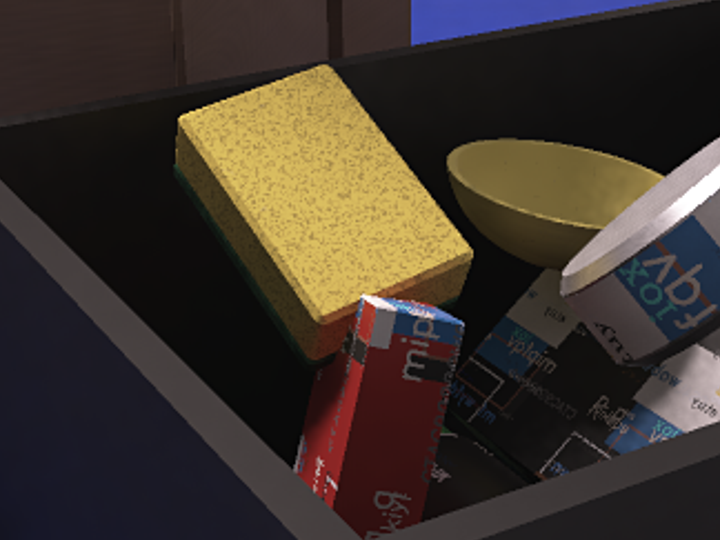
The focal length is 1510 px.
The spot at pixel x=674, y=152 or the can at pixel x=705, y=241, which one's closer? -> the can at pixel x=705, y=241
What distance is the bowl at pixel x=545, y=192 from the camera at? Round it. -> approx. 59 centimeters
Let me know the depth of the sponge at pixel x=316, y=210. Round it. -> approx. 47 centimeters
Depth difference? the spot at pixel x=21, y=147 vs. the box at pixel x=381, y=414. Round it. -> approx. 8 centimeters
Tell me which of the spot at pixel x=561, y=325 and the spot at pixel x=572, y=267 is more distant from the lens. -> the spot at pixel x=561, y=325
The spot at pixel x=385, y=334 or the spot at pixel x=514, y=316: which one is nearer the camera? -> the spot at pixel x=385, y=334
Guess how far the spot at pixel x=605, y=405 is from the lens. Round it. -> approx. 53 centimeters
